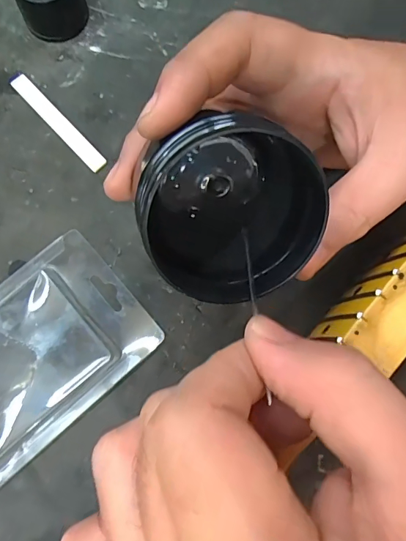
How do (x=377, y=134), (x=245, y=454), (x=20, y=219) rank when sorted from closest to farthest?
(x=245, y=454)
(x=377, y=134)
(x=20, y=219)

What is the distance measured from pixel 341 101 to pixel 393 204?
0.05 metres

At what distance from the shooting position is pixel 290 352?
127 mm

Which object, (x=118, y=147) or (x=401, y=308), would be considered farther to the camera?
(x=118, y=147)

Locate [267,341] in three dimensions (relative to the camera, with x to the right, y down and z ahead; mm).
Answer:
(20, 22, 131)

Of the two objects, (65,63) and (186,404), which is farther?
(65,63)

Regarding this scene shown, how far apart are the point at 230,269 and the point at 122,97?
14.5cm

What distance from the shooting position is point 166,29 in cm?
26.2

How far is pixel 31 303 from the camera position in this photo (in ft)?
0.71

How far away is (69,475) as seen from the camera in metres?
0.22

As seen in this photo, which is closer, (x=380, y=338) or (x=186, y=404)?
(x=186, y=404)

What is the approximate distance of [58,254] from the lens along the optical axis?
233mm

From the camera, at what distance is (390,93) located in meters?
0.17

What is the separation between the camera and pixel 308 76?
15.7cm

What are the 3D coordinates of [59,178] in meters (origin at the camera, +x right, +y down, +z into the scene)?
(-0.087, -0.056, 0.242)

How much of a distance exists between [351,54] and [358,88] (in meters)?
0.01

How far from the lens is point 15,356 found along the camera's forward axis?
0.707 feet

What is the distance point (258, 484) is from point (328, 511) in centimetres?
2.6

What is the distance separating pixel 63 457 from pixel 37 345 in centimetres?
6.2

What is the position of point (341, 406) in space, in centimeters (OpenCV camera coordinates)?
(3.7, 3.7, 11.6)

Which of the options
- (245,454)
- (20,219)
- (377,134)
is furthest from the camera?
(20,219)

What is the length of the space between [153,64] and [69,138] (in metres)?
0.07

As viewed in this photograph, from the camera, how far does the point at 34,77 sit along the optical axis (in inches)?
9.85
